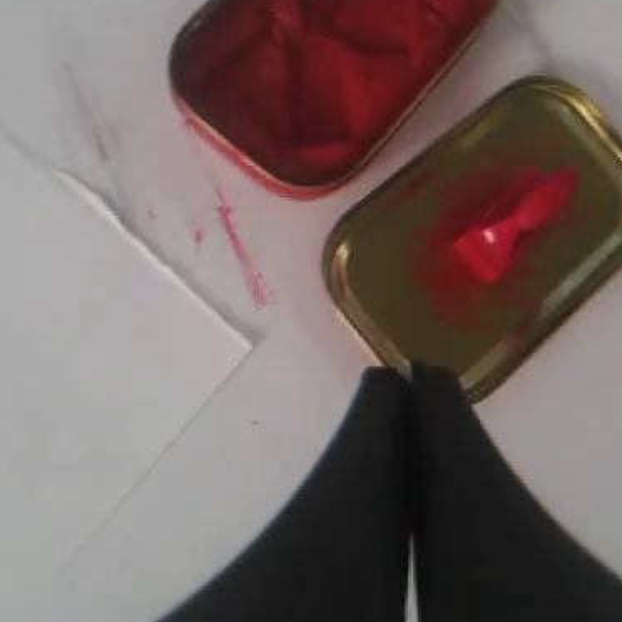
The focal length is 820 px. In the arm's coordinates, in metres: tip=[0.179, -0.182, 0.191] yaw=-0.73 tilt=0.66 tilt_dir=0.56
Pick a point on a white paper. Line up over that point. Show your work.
White paper: pixel (40, 361)
Going straight down, the gripper lands at: (292, 435)
Offset right in the picture ≈ -0.084 m
Offset up in the picture ≈ 0.024 m
Picture right, in the arm's axes = (cos(yaw), sin(yaw)) = (cos(-0.73), sin(-0.73)) = (0.745, -0.667)
Picture up, in the arm's axes = (-sin(yaw), cos(yaw)) = (0.667, 0.745)
Move = offset right * picture right + offset up * picture up = -0.084 * (0.745, -0.667) + 0.024 * (0.667, 0.745) = (-0.047, 0.074) m
Goal = tip + move = (0.179, -0.182) + (-0.047, 0.074) = (0.132, -0.108) m
Length of the move = sqrt((-0.047)^2 + 0.074^2) = 0.088 m
Already lined up (within 0.02 m)? 0.088 >= 0.02, so no
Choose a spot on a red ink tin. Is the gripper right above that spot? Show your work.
Red ink tin: pixel (311, 54)
Going straight down, the gripper lands at: (292, 435)
Offset right in the picture ≈ 0.001 m
Offset up in the picture ≈ 0.141 m
Picture right, in the arm's axes = (cos(yaw), sin(yaw)) = (cos(-0.73), sin(-0.73)) = (0.745, -0.667)
Picture up, in the arm's axes = (-sin(yaw), cos(yaw)) = (0.667, 0.745)
Move = offset right * picture right + offset up * picture up = 0.001 * (0.745, -0.667) + 0.141 * (0.667, 0.745) = (0.095, 0.104) m
Goal = tip + move = (0.179, -0.182) + (0.095, 0.104) = (0.274, -0.078) m
Length of the move = sqrt(0.095^2 + 0.104^2) = 0.141 m
Lined up (within 0.02 m)? 0.141 >= 0.02, so no
